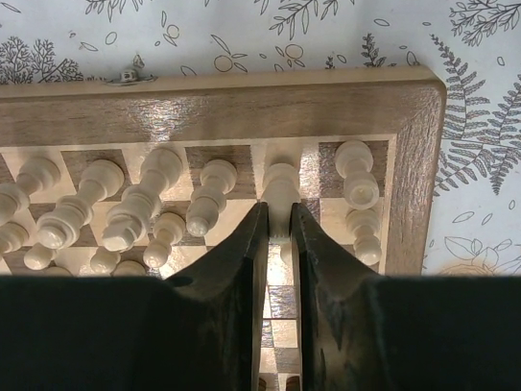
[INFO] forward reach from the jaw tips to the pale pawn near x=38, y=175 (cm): 2.7
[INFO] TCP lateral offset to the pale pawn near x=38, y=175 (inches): 4.4 to the left
